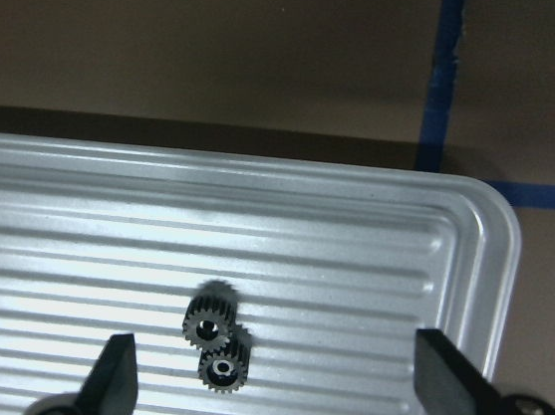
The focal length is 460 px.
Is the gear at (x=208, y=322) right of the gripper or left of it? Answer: Left, as far as I can tell.
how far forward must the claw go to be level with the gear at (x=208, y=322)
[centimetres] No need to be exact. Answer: 4 centimetres in the pointing direction.
